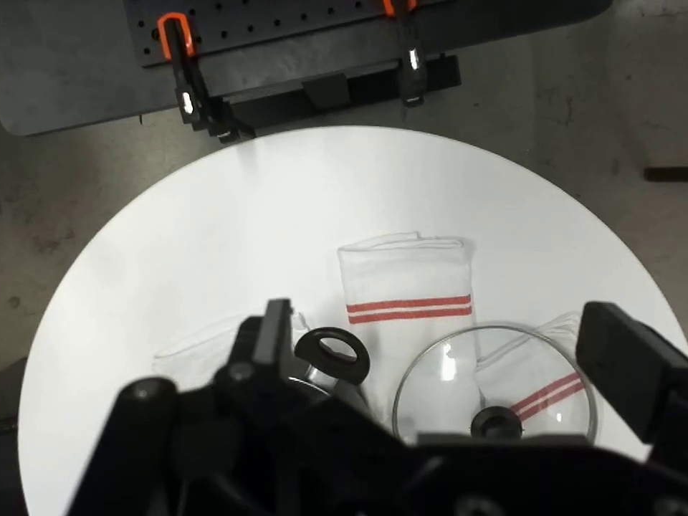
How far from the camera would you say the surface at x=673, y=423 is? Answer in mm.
I'd estimate 94 millimetres.
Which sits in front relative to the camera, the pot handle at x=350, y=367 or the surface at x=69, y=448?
The pot handle at x=350, y=367, by the look of it.
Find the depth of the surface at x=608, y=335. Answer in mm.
Around 145 millimetres.
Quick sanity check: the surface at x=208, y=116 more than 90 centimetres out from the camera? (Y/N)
N
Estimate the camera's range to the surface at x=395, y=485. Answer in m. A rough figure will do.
0.08 metres from the camera.
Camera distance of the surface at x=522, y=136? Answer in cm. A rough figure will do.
Close to 135 centimetres.
